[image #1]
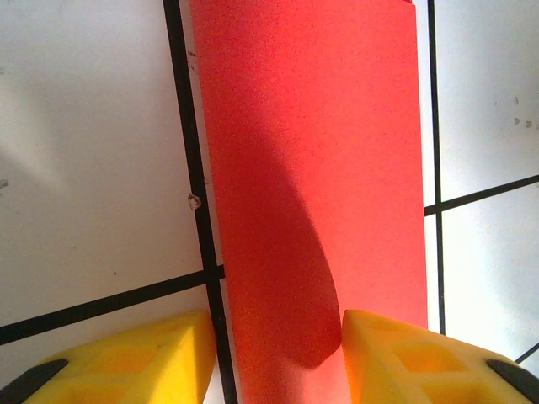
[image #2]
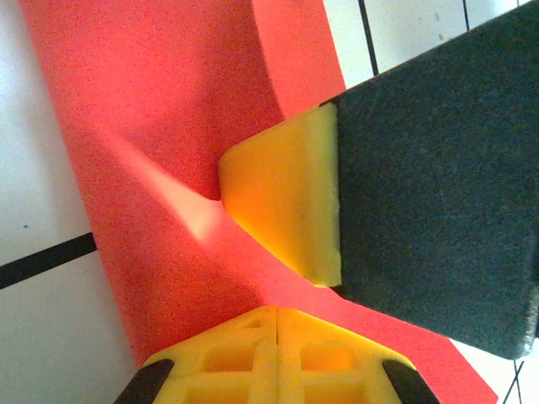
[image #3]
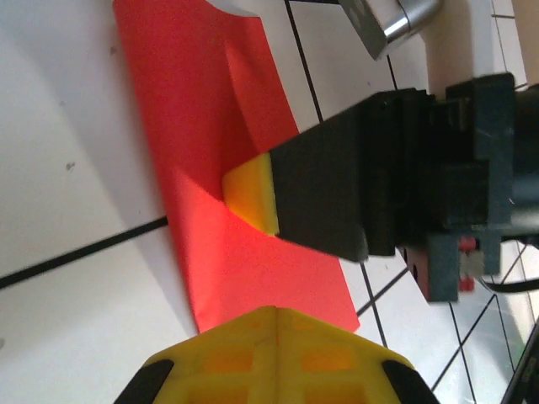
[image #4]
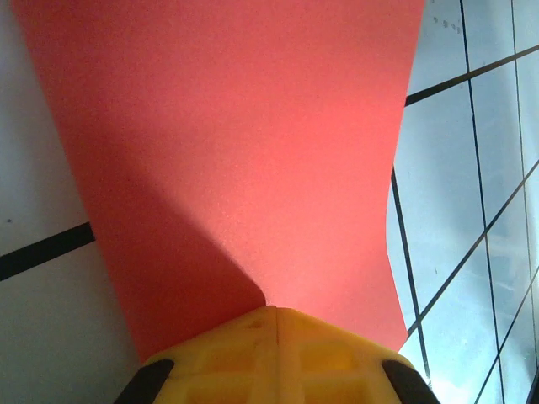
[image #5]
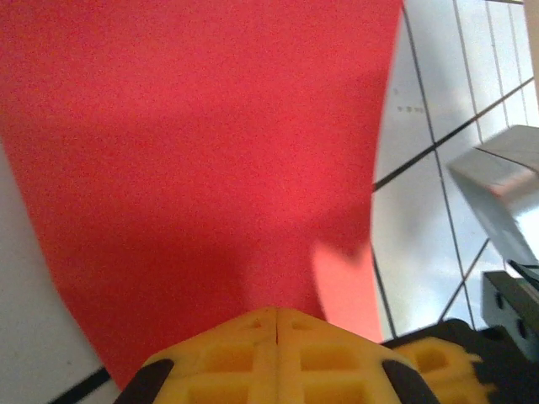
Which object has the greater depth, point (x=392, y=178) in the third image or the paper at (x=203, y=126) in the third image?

the paper at (x=203, y=126) in the third image

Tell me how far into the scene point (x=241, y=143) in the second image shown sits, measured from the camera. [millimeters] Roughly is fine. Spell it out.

seventy-four millimetres

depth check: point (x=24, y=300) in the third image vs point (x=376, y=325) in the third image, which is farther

point (x=376, y=325) in the third image

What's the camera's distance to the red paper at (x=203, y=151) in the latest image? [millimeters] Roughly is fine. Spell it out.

eighty-four millimetres

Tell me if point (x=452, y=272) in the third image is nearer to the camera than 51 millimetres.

nope

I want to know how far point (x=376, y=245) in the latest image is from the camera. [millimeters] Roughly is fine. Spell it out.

one hundred sixty-three millimetres

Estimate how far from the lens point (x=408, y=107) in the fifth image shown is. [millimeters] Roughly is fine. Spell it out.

one hundred ninety-seven millimetres

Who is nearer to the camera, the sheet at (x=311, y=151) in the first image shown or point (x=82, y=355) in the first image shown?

point (x=82, y=355) in the first image shown

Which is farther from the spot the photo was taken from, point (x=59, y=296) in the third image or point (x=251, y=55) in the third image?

point (x=251, y=55) in the third image

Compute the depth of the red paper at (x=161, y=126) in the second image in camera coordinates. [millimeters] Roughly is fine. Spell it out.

seventy-seven millimetres

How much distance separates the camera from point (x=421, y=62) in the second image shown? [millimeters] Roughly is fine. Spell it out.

forty-six millimetres

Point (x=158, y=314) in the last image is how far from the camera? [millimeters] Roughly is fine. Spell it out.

eighty-one millimetres

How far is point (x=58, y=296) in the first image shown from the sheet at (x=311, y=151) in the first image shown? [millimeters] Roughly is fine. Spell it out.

seventy-five millimetres

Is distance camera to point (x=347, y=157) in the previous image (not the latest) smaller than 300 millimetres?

yep

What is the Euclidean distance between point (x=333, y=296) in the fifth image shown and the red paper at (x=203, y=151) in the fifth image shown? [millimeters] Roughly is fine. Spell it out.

sixty-nine millimetres

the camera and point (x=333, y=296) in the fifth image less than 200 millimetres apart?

yep

